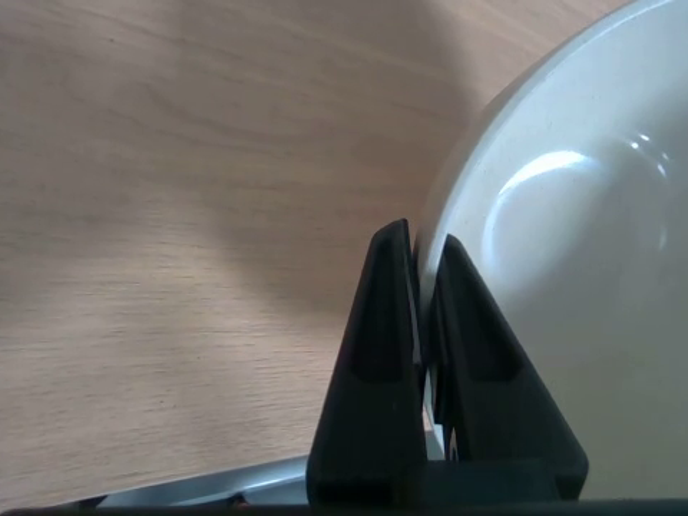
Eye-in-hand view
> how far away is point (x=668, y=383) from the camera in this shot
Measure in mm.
163 mm
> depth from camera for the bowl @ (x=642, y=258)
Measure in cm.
16.9 cm
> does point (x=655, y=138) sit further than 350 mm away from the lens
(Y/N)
N
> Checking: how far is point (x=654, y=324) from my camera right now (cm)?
16.8 cm
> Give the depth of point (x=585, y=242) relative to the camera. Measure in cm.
16.9 cm
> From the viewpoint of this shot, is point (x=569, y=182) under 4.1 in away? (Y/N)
N
